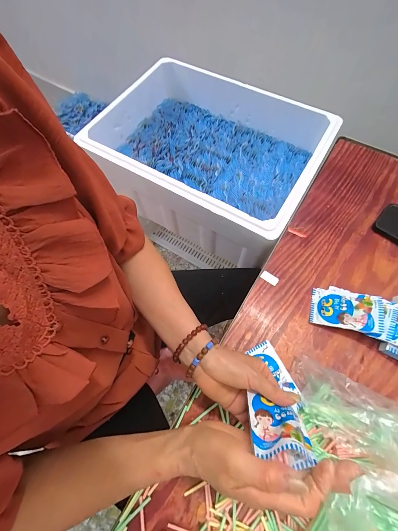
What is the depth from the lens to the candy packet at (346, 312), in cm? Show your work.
Opposite edges: (311, 301), (383, 317)
Physical size across the line of sight: about 12.5 cm
Size in pixels = sqrt((383 - 311)^2 + (317 - 301)^2) = 74 px
Focal length: about 240 px
Depth = focal length * physical size / size in pixels = 240 * 12.5 / 74 = 40.5 cm
